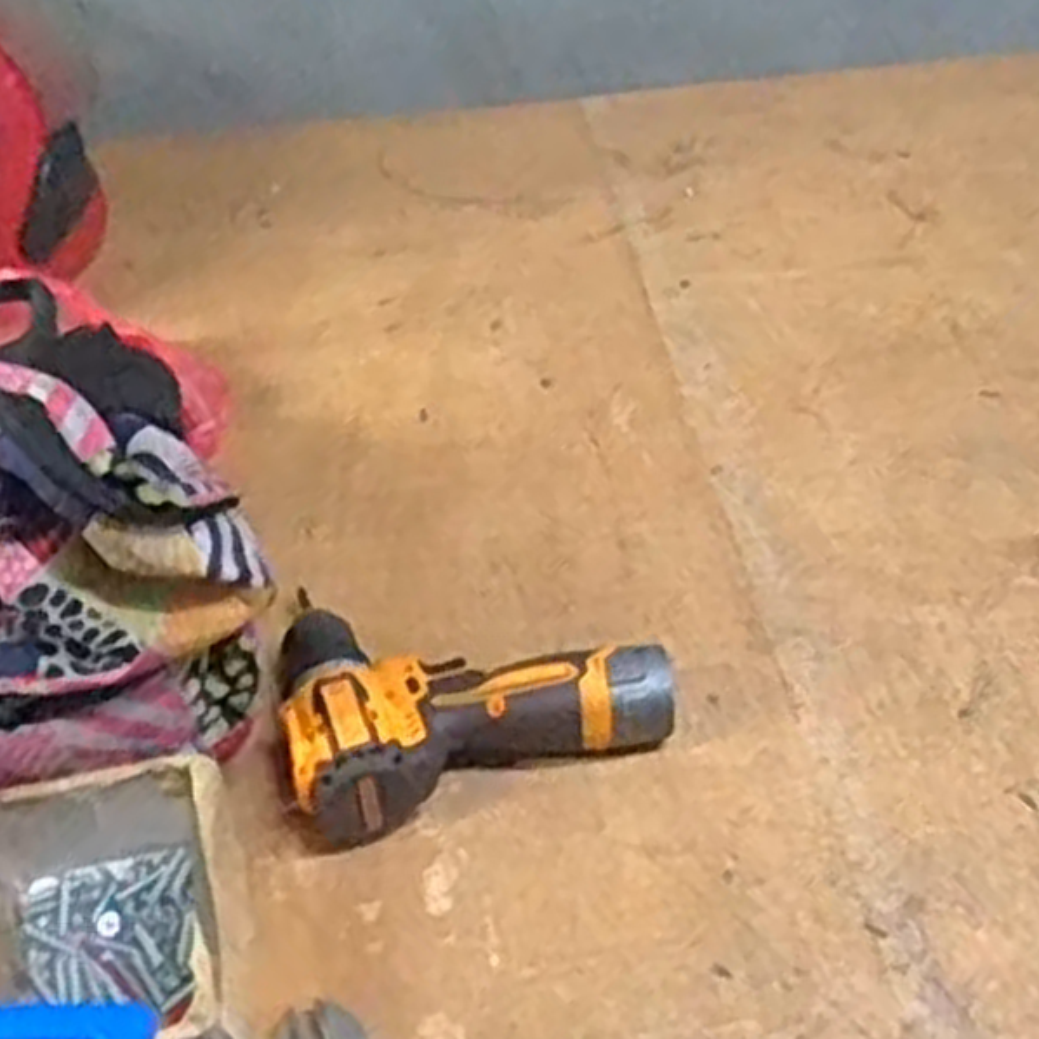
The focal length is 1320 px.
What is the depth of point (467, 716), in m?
0.716
